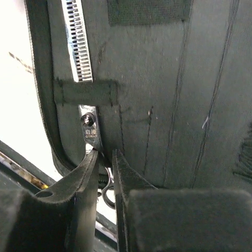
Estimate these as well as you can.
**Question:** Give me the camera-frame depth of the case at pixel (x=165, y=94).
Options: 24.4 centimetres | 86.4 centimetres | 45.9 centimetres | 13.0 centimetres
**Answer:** 13.0 centimetres

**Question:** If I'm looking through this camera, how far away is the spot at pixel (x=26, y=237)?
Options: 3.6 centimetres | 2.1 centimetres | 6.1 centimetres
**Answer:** 3.6 centimetres

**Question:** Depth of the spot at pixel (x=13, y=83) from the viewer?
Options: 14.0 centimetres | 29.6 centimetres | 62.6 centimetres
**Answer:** 14.0 centimetres

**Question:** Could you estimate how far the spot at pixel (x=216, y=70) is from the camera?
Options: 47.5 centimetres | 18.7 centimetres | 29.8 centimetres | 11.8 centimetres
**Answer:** 11.8 centimetres

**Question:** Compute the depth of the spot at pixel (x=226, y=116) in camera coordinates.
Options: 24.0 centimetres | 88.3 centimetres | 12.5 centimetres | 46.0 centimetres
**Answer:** 12.5 centimetres

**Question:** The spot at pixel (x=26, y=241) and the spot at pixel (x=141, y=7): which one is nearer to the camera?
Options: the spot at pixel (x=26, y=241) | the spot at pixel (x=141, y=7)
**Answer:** the spot at pixel (x=26, y=241)

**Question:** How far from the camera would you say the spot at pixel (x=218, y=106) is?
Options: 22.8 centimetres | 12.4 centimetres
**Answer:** 12.4 centimetres

